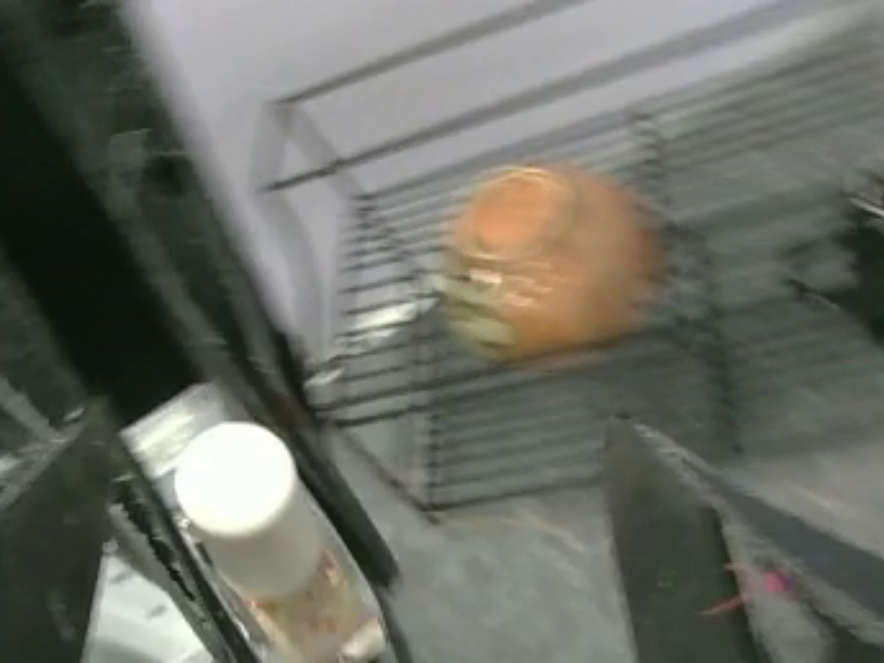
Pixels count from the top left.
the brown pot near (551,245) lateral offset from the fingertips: Right: 100 millimetres
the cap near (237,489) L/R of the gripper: Left
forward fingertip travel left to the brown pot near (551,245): 296 millimetres
